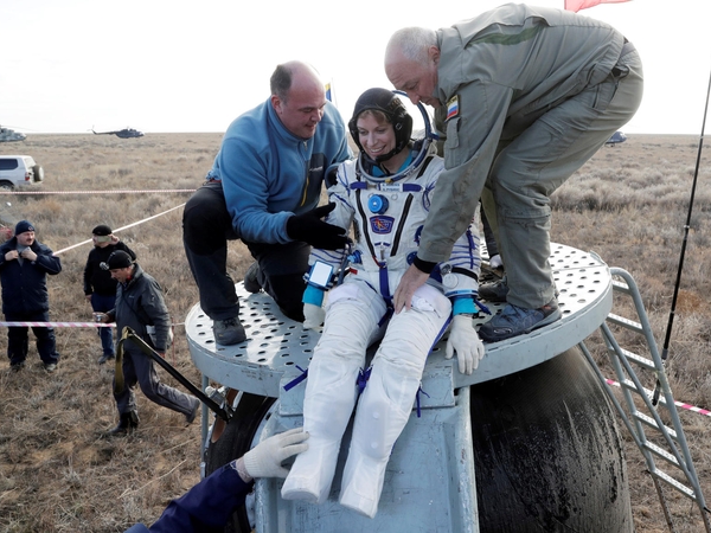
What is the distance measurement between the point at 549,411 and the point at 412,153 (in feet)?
4.49

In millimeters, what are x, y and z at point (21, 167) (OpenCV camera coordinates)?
(-12580, -3731, 23988)

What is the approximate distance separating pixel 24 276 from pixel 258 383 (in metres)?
6.18

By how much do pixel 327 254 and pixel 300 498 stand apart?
1.33m

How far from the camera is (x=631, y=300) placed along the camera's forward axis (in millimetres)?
9130

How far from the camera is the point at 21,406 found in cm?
687

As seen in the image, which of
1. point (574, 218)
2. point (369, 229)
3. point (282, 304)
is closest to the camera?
point (369, 229)

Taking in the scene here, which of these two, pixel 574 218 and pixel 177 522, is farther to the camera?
pixel 574 218

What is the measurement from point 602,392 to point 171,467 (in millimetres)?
3909

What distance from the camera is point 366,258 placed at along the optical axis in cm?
301

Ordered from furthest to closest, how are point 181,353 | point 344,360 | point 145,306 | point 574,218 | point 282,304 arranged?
point 574,218
point 181,353
point 145,306
point 282,304
point 344,360

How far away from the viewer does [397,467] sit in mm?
2316

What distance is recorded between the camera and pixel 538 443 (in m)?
2.83

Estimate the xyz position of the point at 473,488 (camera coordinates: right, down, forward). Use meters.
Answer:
(0.41, 0.77, 2.20)

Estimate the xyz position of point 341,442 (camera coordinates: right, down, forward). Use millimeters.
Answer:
(-53, 679, 2449)

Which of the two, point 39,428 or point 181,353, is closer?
point 39,428

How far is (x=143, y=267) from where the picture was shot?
11.7 meters

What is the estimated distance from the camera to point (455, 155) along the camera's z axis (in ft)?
8.49

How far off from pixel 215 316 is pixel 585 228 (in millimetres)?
12011

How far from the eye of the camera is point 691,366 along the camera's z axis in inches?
264

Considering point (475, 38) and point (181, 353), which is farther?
point (181, 353)

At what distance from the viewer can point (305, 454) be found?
88.6 inches

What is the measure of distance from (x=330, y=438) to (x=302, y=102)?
1918mm
